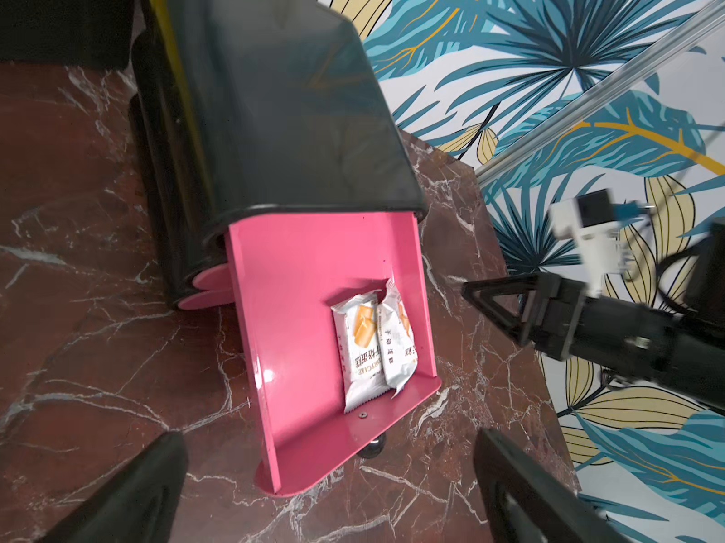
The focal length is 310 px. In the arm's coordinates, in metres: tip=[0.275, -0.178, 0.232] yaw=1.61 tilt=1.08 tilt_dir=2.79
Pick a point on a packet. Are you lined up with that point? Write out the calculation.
Packet: pixel (355, 311)
Spot straight below the gripper: (174, 441)
Offset right in the picture ≈ 0.088 m
Offset up in the picture ≈ 0.086 m
Picture right, in the arm's axes = (cos(yaw), sin(yaw)) = (cos(1.61), sin(1.61)) = (-0.039, 0.999)
Picture up, in the arm's axes = (-sin(yaw), cos(yaw)) = (-0.999, -0.039)
Move = offset right × picture right + offset up × picture up = 0.088 × (-0.039, 0.999) + 0.086 × (-0.999, -0.039) = (-0.089, 0.085) m
New position = tip + move = (0.275, -0.178) + (-0.089, 0.085) = (0.186, -0.093) m
Length of the move = √((-0.089)² + 0.085²) = 0.123 m
Lined up (within 0.02 m)? 0.123 ≥ 0.02, so no
